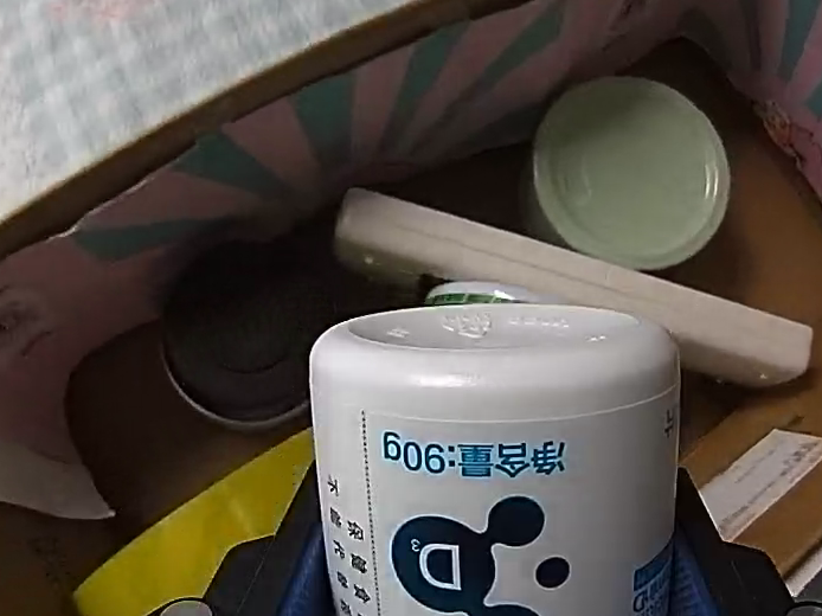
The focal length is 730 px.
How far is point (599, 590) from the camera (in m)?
0.09
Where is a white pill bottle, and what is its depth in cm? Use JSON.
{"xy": [498, 453], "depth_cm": 8.5}
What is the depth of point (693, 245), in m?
0.24
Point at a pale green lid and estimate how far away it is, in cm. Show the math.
Location: (629, 174)
Edges: (532, 152), (729, 191)
Size in pixels = √((729 − 532)² + (191 − 152)²) = 201 px
Actual size ≈ 6.9 cm
Distance = focal length × actual size / size in pixels = 730 × 6.9 / 201 = 25.1 cm
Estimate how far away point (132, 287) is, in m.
0.20
